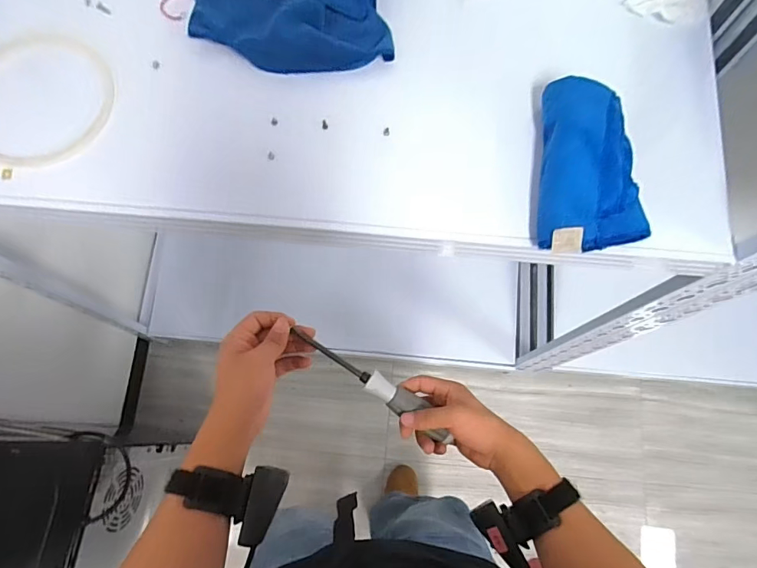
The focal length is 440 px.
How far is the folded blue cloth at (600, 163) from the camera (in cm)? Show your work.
Edges: (560, 77), (599, 250)
True size ~ 20.2 cm
Apparent size = sqrt((599 - 560)**2 + (250 - 77)**2) = 177 px
Distance = focal length * true size / apparent size = 440 * 20.2 / 177 = 50.2 cm
